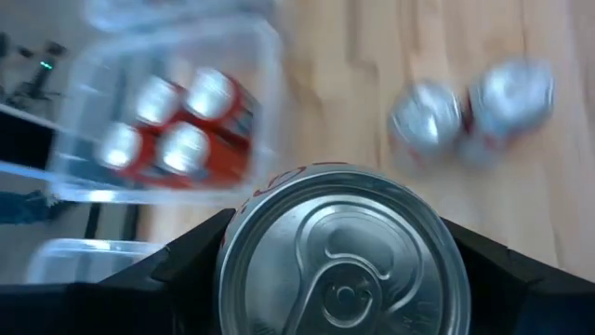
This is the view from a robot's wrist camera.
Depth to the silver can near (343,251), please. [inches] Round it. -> 4 in
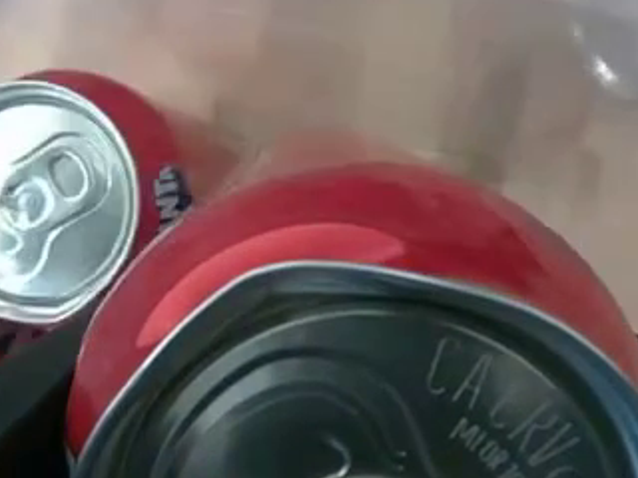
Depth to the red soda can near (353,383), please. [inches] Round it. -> 3 in
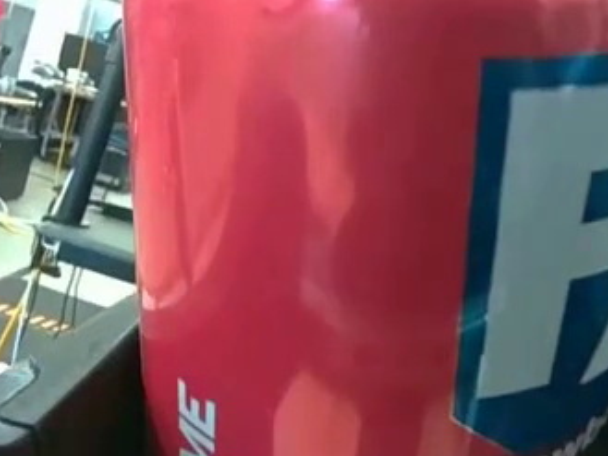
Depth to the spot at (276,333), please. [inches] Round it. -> 3 in
